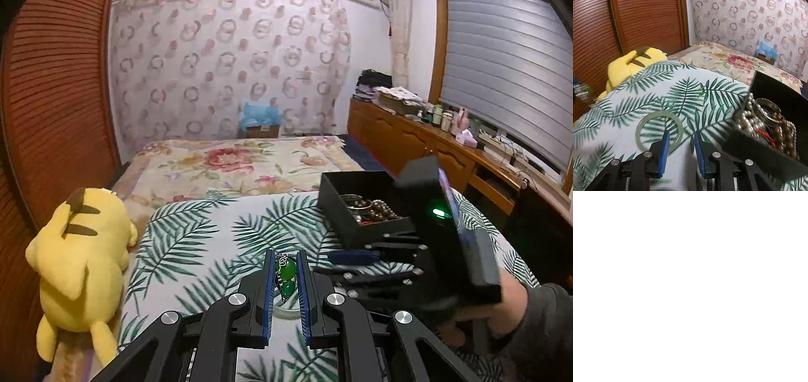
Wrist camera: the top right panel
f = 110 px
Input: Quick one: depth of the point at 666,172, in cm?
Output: around 10.4 centimeters
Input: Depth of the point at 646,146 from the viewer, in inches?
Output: around 5.1 inches
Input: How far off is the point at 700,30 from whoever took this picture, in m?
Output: around 1.865 meters
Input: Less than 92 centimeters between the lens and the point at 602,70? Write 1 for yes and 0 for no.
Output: 1
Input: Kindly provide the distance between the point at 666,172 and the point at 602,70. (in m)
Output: around 0.788 meters
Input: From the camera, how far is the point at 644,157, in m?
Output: around 0.066 meters
